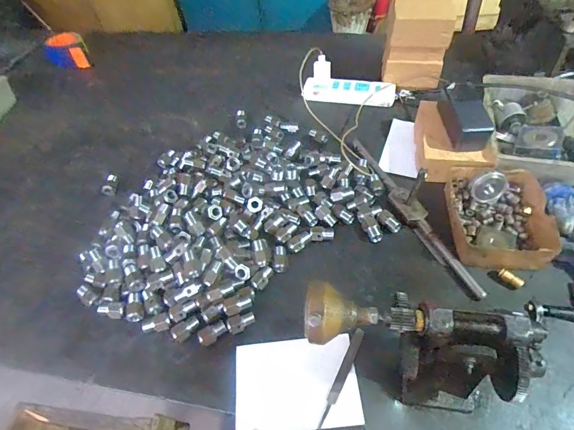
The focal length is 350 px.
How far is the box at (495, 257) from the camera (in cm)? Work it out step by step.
Edges: (449, 222), (556, 222)
Physical size parallel to the image plane ~ 17.0 cm
Size in the image = 556 - 449 = 107 px
Depth = focal length * physical size / size in the image = 350 * 17.0 / 107 = 55.6 cm
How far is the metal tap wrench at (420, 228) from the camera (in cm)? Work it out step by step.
Edges: (354, 140), (483, 298)
Physical size parallel to the image plane ~ 34.2 cm
Size in the image = sqrt((483 - 354)**2 + (298 - 140)**2) = 204 px
Depth = focal length * physical size / size in the image = 350 * 34.2 / 204 = 58.7 cm
